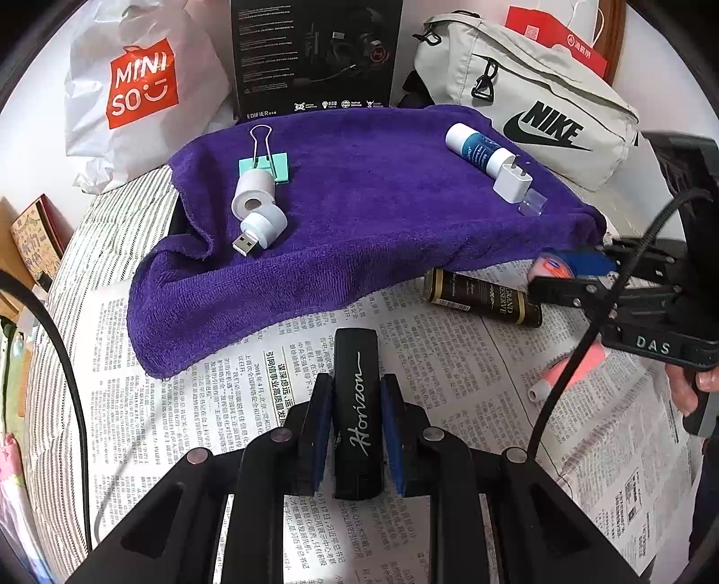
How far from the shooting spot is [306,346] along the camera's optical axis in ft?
0.454

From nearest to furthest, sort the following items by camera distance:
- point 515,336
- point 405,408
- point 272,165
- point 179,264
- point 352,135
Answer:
1. point 405,408
2. point 179,264
3. point 515,336
4. point 272,165
5. point 352,135

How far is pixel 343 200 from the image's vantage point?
0.635 feet

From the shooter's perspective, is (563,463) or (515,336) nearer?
(563,463)

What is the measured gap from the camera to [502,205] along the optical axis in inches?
8.28

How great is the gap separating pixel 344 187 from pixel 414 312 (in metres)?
0.119

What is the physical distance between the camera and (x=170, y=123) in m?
0.198

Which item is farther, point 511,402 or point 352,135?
point 352,135

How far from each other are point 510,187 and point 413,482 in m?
0.247

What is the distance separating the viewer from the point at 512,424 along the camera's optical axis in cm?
11.7

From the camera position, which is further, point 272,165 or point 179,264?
point 272,165

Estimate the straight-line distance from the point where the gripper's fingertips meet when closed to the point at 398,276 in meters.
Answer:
0.062

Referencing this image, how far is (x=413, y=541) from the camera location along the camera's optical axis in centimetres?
8.6

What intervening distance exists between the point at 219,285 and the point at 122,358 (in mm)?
91

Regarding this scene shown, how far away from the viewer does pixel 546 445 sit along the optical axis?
109 millimetres

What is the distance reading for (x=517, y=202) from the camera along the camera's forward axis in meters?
0.214

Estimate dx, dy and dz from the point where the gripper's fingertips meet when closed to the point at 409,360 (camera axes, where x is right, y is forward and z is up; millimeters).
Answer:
(28, 6, 10)

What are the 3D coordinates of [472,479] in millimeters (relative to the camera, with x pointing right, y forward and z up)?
(31, 58, -44)

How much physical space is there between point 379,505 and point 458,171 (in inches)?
10.86

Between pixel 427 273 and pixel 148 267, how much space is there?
6.17 inches

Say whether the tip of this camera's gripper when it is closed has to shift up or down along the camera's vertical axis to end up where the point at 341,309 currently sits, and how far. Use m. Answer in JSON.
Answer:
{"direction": "up", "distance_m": 0.036}

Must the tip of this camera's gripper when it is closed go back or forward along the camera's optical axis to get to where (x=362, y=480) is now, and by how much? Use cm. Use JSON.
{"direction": "back", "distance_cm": 3.3}

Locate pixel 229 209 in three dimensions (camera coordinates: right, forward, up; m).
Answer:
(-0.097, 0.187, 0.080)

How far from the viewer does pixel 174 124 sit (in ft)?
0.663

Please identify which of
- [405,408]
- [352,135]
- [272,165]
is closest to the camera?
[405,408]

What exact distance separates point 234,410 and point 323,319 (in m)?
0.066

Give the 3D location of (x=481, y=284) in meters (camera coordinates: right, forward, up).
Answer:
(0.075, 0.151, 0.017)
